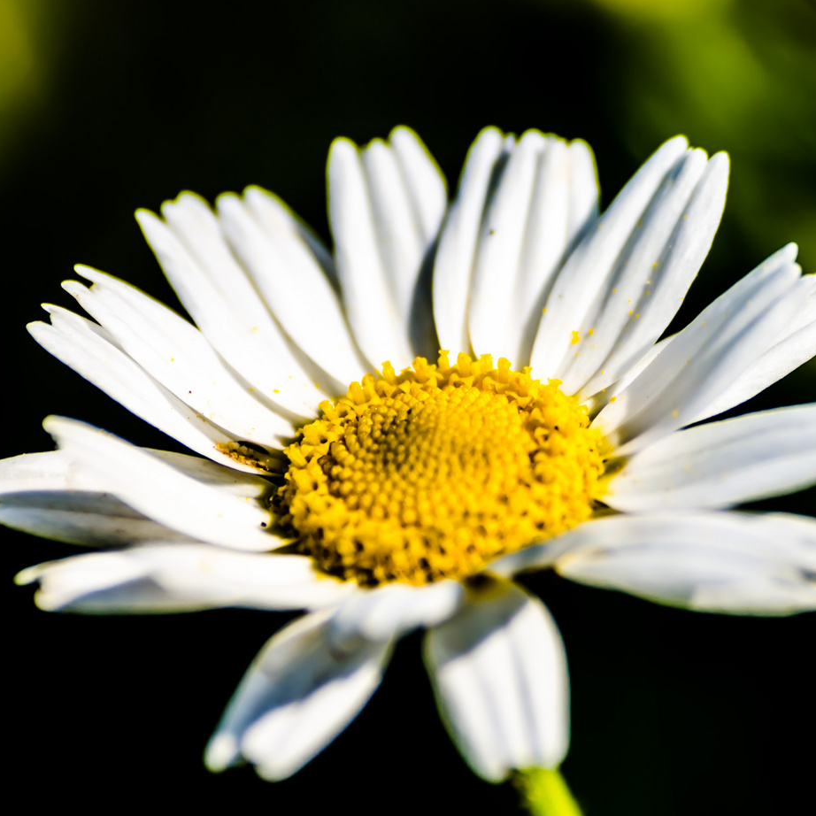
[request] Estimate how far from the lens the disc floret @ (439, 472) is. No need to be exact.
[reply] 6 centimetres
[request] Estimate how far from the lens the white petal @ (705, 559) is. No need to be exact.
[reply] 4 centimetres
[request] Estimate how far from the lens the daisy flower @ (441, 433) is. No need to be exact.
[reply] 6 centimetres
